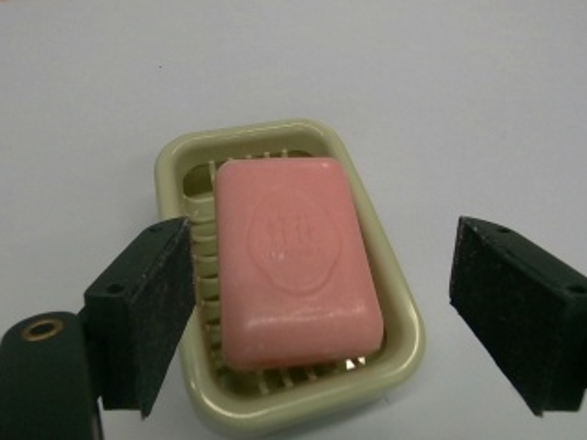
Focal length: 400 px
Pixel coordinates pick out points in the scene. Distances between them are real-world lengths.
Query: Any idea how far the point at <384, 217> is from the point at <494, 259>?
Result: 119 millimetres
Query: Quick one: the point at <496, 237> or the pink soap seen at <296, 263>, which is farther out from the camera?
Result: the pink soap seen at <296, 263>
Query: For this image, is the cream soap dish seen at <391, 365> less than 180 millimetres away from the camera? Answer yes or no.
Result: yes
